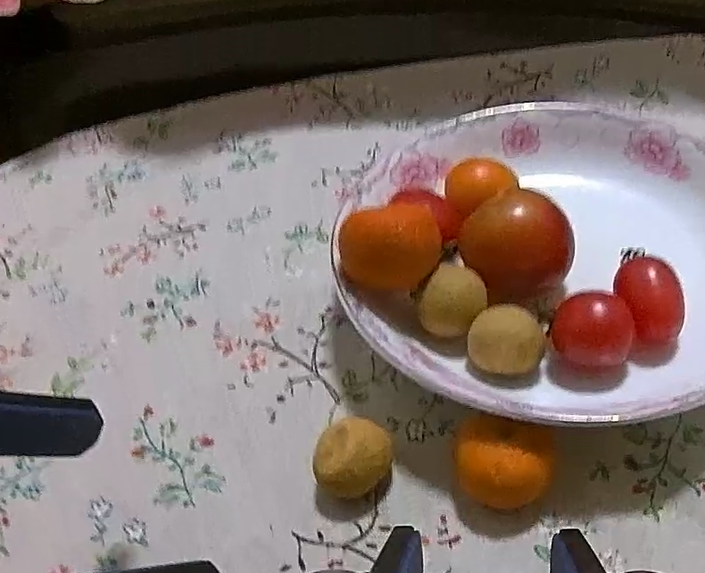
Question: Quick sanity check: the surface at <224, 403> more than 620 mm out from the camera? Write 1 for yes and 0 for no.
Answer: 0

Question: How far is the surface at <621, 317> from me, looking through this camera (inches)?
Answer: 8

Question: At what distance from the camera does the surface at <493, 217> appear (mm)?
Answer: 241

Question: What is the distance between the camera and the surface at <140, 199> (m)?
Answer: 0.37

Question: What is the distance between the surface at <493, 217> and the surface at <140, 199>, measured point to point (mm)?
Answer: 220

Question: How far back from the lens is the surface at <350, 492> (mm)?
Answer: 209

